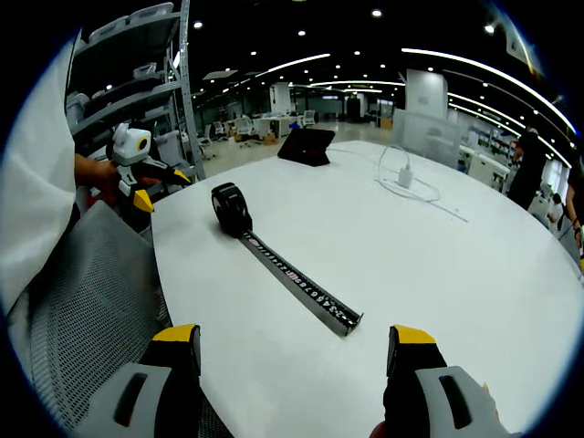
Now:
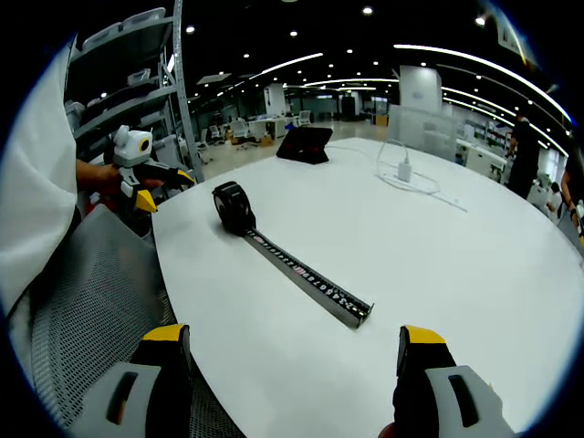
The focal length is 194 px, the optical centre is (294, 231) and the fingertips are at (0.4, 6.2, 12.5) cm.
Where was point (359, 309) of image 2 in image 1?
[348, 318]
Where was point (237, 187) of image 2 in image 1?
[235, 189]
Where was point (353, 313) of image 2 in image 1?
[342, 322]
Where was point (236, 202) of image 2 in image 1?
[233, 204]
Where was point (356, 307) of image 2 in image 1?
[345, 316]
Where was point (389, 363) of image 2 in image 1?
[375, 370]
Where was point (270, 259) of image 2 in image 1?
[264, 263]
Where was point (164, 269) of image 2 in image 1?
[161, 267]
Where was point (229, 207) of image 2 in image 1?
[226, 209]
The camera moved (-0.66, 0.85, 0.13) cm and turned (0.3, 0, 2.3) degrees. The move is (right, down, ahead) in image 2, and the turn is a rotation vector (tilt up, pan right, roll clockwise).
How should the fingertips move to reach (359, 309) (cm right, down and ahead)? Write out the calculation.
Same point in image 1: (348, 318)
Lens distortion: small
With the camera's turn undone = (348, 318) rotated by (-0.3, 0, -2.3) degrees = (352, 317)
Parallax in y = 317 − 309 = 8 px, too small to triangulate
Estimated depth ≈ 18.1 cm
Right of the camera ≈ 6.7 cm
Down from the camera ≈ 8.1 cm
From the fingertips = (right, down, depth) − fingertips = (6.7, 8.1, 18.1) − (0.4, 6.2, 12.5) = (6.3, 1.9, 5.6) cm
Is that point where the fingertips would close? no
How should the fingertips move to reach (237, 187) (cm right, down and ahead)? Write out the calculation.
Same point in image 1: (235, 189)
Lens distortion: small
With the camera's turn undone = (235, 189) rotated by (-0.3, 0, -2.3) degrees = (233, 192)
Parallax in y = 192 − 187 = 5 px, too small to triangulate
Estimated depth ≈ 31.1 cm
Right of the camera ≈ -9.5 cm
Down from the camera ≈ -7.5 cm
From the fingertips = (right, down, depth) − fingertips = (-9.5, -7.5, 31.1) − (0.4, 6.2, 12.5) = (-9.9, -13.7, 18.6) cm
Is that point where the fingertips would close? no
